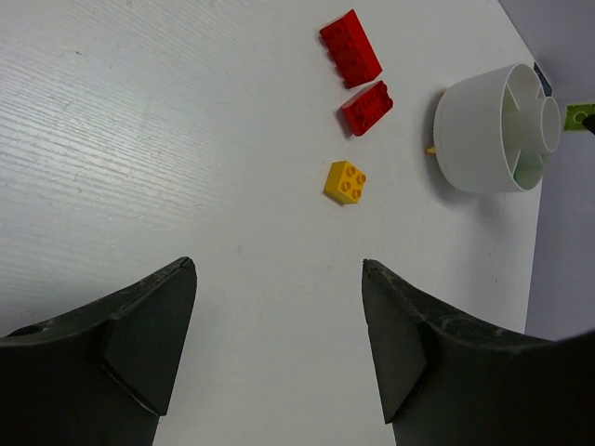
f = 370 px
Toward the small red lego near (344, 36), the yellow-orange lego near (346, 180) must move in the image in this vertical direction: up.
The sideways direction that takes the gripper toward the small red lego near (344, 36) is right.
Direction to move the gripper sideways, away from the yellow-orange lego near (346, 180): left.
